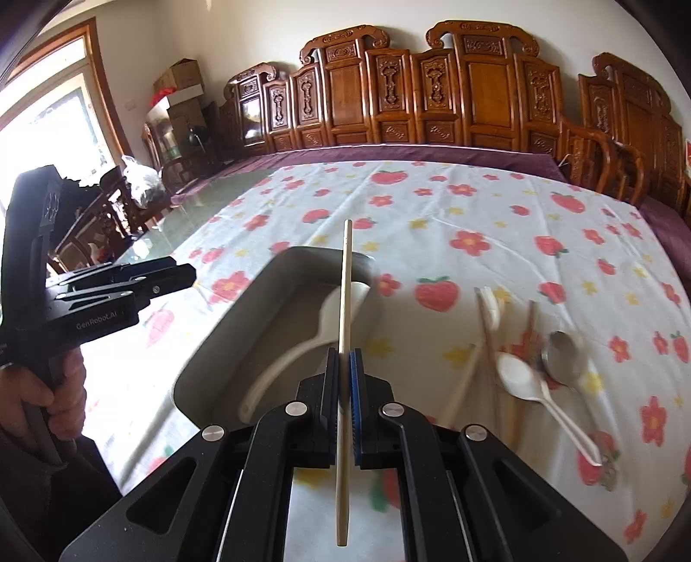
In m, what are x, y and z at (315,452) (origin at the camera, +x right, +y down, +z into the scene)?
(-0.008, 0.046, 0.066)

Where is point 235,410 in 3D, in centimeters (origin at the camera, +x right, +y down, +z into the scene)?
(-10.3, 11.2, 22.0)

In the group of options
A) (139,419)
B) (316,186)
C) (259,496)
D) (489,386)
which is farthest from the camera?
(316,186)

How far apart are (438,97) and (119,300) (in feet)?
4.311

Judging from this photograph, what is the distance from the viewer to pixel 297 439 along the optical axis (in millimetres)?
71

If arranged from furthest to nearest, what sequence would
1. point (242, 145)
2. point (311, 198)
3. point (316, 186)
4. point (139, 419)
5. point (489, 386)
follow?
point (242, 145)
point (316, 186)
point (311, 198)
point (139, 419)
point (489, 386)

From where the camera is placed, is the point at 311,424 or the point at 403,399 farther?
the point at 403,399

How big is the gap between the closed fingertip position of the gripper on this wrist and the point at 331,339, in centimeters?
11.9

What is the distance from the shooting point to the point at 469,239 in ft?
1.086

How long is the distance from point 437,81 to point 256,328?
1264mm

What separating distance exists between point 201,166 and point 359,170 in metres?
1.524

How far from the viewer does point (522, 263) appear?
27.9 cm

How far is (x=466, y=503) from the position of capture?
0.050 m

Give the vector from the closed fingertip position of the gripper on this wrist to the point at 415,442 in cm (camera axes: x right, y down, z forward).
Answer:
(1.9, 0.6, -6.5)

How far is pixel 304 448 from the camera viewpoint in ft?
0.220

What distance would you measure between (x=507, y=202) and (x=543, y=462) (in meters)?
0.406

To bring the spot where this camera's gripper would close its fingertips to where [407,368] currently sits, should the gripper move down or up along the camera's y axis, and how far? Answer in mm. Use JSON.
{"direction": "down", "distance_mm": 31}

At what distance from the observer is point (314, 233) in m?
0.416

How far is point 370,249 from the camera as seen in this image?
0.355m

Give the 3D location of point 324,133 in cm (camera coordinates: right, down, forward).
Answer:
(-11.0, -87.3, 128.1)

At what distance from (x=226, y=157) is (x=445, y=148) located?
1552 mm

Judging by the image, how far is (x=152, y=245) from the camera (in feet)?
1.962

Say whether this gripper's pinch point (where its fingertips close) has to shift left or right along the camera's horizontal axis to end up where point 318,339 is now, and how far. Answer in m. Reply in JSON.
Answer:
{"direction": "left", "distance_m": 0.025}

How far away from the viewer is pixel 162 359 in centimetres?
28.6

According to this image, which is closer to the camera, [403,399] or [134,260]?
[403,399]

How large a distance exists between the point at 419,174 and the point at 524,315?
0.398 metres

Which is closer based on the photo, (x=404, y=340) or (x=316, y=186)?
(x=404, y=340)
